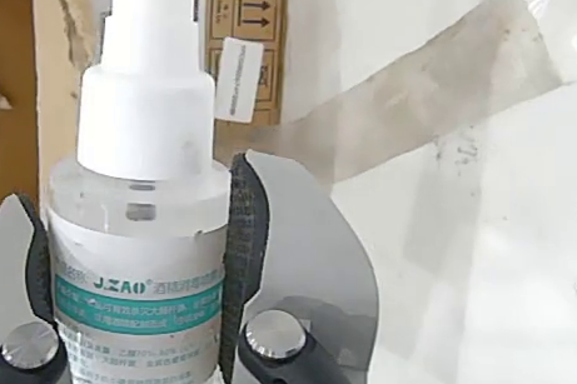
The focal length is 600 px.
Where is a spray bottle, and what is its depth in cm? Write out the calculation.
Position in the image: (138, 218)
Edge pixels: (53, 249), (223, 249)
Size in the image = 223 − 53 = 170 px
Physical size ≈ 3.2 cm
Depth = focal length × physical size ÷ size in the image = 600 × 3.2 ÷ 170 = 11.3 cm
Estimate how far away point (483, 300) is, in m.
0.27
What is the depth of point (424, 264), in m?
0.30
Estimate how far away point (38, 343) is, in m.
0.09
